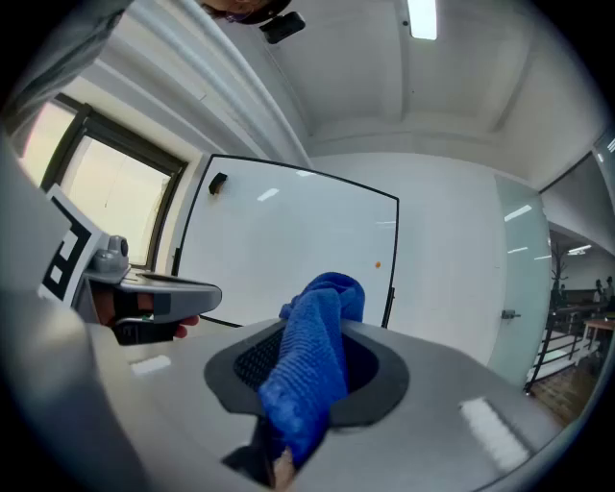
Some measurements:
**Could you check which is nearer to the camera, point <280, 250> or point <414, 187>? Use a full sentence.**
Weighing point <280, 250> against point <414, 187> for camera distance, the nearer is point <280, 250>.

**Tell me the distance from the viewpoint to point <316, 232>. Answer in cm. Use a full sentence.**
Along the camera's viewing axis, point <316, 232> is 77.3 cm out.

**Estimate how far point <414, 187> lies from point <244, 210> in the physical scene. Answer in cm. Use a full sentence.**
The estimated distance from point <414, 187> to point <244, 210> is 150.6 cm.

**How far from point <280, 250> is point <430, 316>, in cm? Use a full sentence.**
The Euclidean distance from point <430, 316> to point <280, 250> measures 133.6 cm.

